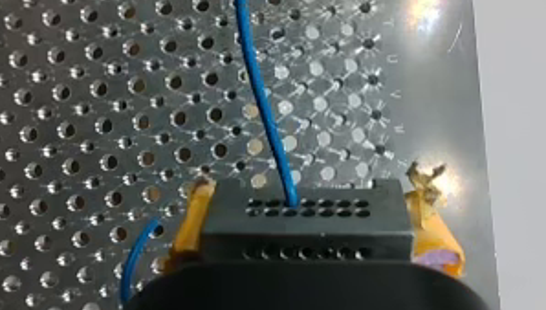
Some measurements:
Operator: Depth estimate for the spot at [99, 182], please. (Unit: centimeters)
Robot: About 32 centimeters
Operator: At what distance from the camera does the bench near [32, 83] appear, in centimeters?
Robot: About 32 centimeters
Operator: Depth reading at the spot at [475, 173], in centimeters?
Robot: About 33 centimeters
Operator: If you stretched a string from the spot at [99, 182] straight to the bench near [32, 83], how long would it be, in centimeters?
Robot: About 6 centimeters
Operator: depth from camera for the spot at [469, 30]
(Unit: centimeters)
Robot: About 33 centimeters
